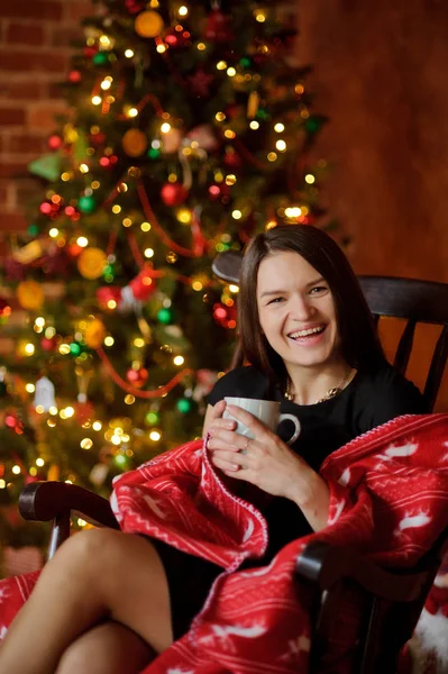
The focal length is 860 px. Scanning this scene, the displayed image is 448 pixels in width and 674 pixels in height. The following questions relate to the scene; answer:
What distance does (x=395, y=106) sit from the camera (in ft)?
10.2

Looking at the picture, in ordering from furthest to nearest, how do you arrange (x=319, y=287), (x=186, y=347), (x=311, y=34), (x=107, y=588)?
1. (x=311, y=34)
2. (x=186, y=347)
3. (x=319, y=287)
4. (x=107, y=588)

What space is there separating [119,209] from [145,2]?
1.86 feet

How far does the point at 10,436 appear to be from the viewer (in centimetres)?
248

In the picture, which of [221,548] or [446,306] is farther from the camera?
[446,306]

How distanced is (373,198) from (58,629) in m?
2.42

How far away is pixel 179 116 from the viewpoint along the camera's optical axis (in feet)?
7.61

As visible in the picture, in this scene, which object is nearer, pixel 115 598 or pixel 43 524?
pixel 115 598

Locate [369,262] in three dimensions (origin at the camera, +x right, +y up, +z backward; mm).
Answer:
(547, 280, -3211)

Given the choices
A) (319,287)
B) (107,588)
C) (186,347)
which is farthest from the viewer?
(186,347)

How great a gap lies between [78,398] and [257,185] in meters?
0.79

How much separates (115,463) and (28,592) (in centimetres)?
105

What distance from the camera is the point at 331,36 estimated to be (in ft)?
10.5

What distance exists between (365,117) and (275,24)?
36.0 inches

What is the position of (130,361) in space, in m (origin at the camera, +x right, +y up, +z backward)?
(-0.26, -0.07, -2.41)

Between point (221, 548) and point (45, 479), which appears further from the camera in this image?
point (45, 479)

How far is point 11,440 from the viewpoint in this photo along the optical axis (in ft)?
8.13

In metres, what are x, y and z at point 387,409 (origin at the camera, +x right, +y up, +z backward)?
(0.26, -0.11, -1.36)

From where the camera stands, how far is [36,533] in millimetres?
2607

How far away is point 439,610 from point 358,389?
14.3 inches

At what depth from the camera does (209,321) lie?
2307 millimetres

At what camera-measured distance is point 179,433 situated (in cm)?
231

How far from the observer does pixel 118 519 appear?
1.28m
